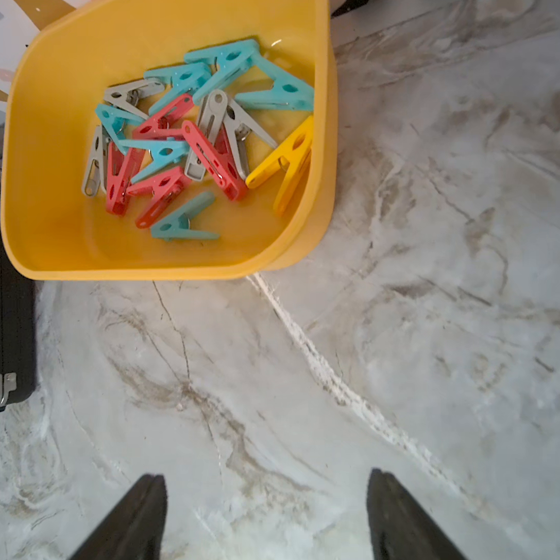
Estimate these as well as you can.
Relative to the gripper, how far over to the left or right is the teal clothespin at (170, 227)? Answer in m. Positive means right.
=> -0.074
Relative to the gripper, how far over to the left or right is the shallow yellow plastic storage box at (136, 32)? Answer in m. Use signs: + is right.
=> -0.091
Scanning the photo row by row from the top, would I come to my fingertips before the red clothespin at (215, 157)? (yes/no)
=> No
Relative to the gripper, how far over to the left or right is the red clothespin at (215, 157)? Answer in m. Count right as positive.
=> -0.036
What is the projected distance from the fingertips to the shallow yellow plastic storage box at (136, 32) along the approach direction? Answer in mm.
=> 218
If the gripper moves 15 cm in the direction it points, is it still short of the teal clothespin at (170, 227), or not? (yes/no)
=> Yes
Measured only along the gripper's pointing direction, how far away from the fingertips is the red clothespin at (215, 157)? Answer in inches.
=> 6.8
